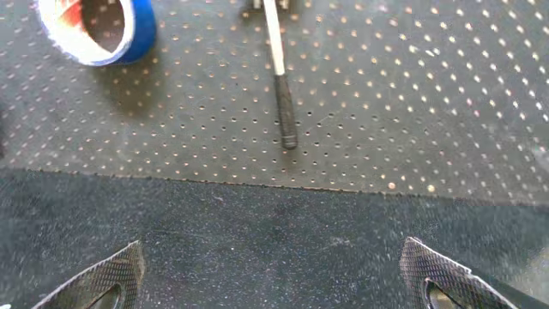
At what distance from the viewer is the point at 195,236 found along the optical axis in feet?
0.967

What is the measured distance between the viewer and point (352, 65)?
30.3 cm

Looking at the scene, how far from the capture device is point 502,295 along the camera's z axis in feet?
0.207

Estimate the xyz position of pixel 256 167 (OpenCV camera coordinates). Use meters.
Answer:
(-0.021, 0.014, 0.364)

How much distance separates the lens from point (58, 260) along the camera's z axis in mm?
266

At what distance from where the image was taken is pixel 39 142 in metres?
0.375

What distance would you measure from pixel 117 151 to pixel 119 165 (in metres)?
0.021

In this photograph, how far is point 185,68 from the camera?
318mm

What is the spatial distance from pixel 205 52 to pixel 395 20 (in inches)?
7.92

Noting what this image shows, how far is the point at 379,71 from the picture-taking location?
30.4 cm

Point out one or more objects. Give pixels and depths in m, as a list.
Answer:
- hammer [279,73]: 0.310 m
- tape [98,31]: 0.308 m

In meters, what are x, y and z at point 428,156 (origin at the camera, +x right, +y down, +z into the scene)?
(0.189, -0.001, 0.340)

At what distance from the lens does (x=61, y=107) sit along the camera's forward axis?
0.350m

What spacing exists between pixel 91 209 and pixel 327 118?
0.973 feet

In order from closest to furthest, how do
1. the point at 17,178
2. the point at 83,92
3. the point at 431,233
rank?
the point at 431,233
the point at 83,92
the point at 17,178

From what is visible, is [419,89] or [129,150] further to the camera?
[129,150]

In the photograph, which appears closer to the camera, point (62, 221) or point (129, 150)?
point (62, 221)

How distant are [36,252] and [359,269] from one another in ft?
1.029
